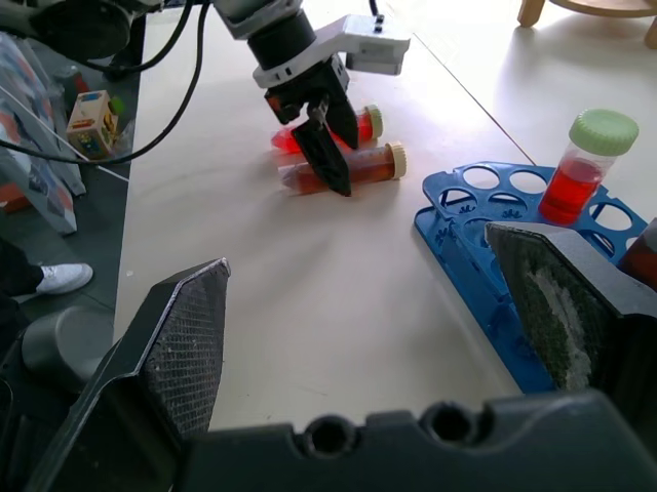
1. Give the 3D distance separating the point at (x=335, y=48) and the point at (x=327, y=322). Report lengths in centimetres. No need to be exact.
20 cm
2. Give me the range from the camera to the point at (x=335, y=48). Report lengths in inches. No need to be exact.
12 in
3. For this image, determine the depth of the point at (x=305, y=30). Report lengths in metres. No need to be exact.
0.29 m
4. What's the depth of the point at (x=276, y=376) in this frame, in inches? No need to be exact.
10 in
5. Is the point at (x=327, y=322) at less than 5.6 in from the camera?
no
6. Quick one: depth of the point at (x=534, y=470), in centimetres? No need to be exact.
4 cm
